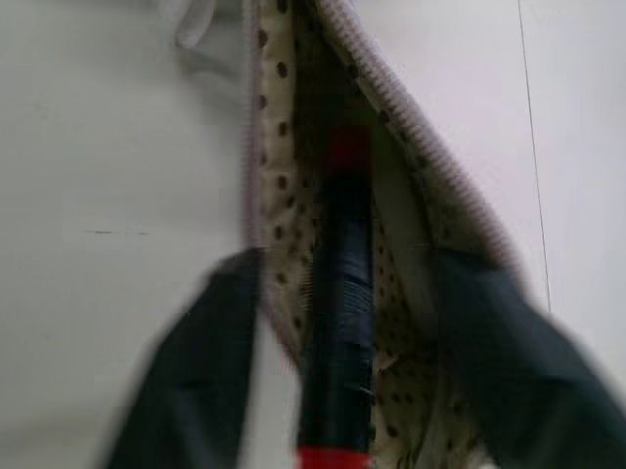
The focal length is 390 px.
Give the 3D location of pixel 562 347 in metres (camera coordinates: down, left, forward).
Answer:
(0.020, -0.046, 0.068)

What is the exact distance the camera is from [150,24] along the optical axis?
0.470ft

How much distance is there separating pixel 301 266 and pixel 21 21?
119 mm

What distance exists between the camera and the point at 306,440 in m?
0.09

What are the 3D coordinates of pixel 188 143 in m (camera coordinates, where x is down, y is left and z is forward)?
(-0.035, 0.046, 0.148)

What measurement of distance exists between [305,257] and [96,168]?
7.7 cm

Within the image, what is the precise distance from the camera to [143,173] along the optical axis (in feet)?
0.45

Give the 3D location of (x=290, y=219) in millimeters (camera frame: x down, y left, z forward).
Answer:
(-5, 6, 129)

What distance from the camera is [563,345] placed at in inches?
2.71

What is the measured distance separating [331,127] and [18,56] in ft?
0.34

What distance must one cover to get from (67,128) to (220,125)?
5.4 centimetres

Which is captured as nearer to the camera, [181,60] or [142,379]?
[142,379]

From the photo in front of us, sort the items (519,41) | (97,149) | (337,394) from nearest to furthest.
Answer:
(337,394), (97,149), (519,41)

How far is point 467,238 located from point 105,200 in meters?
0.12

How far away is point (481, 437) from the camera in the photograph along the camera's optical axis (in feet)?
0.25

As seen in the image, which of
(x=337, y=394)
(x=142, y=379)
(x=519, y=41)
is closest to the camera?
(x=142, y=379)

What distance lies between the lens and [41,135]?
0.401 feet

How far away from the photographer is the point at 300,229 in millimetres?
130

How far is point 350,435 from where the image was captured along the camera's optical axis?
0.09 metres

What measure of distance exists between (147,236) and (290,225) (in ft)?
0.17

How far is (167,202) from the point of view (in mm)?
141

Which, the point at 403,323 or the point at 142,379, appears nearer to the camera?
the point at 142,379

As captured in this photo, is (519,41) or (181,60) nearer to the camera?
(181,60)
